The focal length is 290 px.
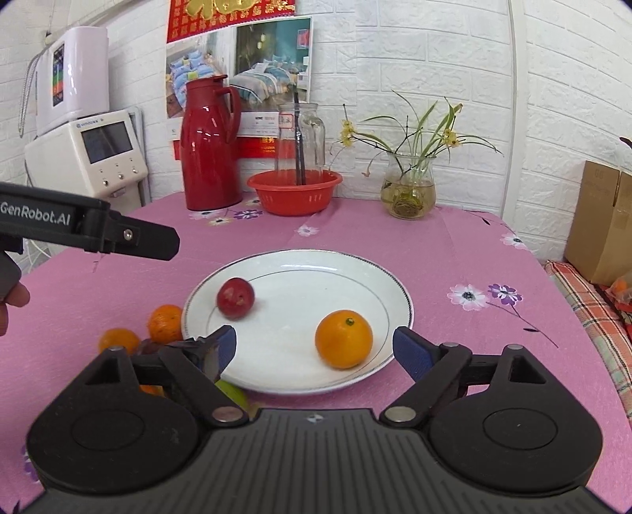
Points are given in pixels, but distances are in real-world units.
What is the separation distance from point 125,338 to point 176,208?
49.4 centimetres

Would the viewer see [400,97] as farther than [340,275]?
Yes

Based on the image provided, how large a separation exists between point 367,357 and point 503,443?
180 mm

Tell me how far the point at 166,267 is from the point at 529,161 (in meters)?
0.722

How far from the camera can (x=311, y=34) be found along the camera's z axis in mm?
479

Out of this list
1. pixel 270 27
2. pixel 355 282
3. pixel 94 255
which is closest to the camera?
pixel 355 282

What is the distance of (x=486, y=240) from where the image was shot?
17.23 inches

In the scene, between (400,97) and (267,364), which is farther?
(400,97)

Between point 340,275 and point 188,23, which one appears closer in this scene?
point 340,275

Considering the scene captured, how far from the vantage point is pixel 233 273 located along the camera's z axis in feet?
1.012

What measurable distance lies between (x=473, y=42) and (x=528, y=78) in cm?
14.0

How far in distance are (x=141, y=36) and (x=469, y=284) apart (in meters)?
0.994

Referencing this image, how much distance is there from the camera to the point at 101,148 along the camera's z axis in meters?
0.574

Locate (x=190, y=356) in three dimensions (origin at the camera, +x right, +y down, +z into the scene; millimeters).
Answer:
(-41, 33, 87)

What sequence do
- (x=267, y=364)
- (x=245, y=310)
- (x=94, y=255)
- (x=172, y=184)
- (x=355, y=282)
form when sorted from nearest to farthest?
1. (x=267, y=364)
2. (x=245, y=310)
3. (x=355, y=282)
4. (x=94, y=255)
5. (x=172, y=184)

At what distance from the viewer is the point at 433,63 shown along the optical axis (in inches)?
18.55

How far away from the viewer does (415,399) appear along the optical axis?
0.061 meters

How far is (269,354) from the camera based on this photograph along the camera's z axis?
23.1 cm

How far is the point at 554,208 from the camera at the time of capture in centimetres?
51.7

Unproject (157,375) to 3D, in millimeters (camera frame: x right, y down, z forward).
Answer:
(-47, 35, 74)

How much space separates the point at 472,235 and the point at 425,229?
0.086 metres

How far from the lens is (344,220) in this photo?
1.713ft

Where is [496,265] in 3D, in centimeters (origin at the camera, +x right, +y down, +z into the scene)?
(25.7, 1.2, 36.4)
